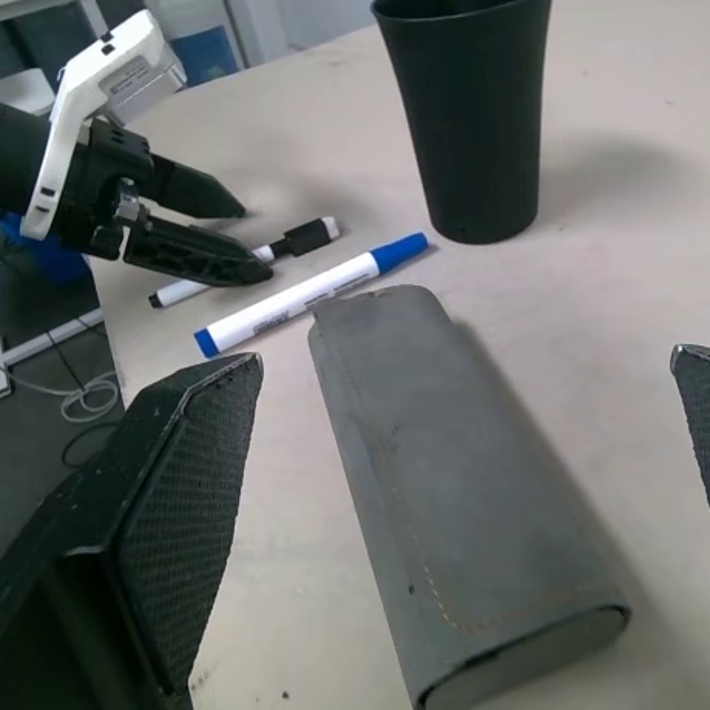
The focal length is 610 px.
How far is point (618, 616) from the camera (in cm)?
15.4
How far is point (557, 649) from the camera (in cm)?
15.5
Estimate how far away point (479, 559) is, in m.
0.159
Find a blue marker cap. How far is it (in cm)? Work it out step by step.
Location: (391, 255)
Opposite edges: (377, 262), (426, 237)
Apparent size = sqrt((426 - 377)^2 + (262 - 237)^2) = 55 px
Physical size ≈ 3.0 cm
Depth = focal length * physical size / apparent size = 610 * 3.0 / 55 = 33.3 cm
